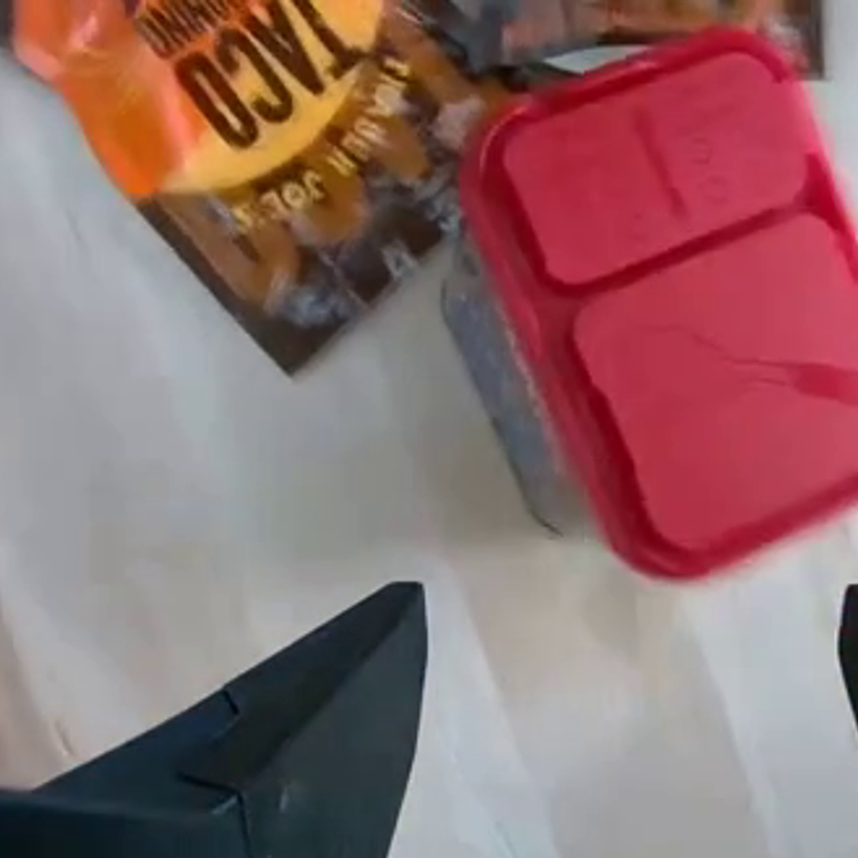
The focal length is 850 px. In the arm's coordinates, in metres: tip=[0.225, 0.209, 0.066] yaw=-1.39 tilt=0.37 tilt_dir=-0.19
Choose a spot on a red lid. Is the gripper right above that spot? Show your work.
Red lid: pixel (684, 288)
Spot straight below the gripper: (554, 550)
Error right in the image ≈ 0.006 m
Error up in the image ≈ 0.043 m
Image right, in the arm's axes = (cos(yaw), sin(yaw)) = (cos(-1.39), sin(-1.39)) = (0.180, -0.984)
Image up, in the arm's axes = (-sin(yaw), cos(yaw)) = (0.984, 0.180)
Move = error right · image right + error up · image up = 0.006 · (0.180, -0.984) + 0.043 · (0.984, 0.180) = (0.043, 0.002) m
New position = tip + move = (0.225, 0.209) + (0.043, 0.002) = (0.268, 0.211) m
Distance to move = √(0.043² + 0.002²) = 0.043 m
Lined up (within 0.02 m)? 0.043 ≥ 0.02, so no
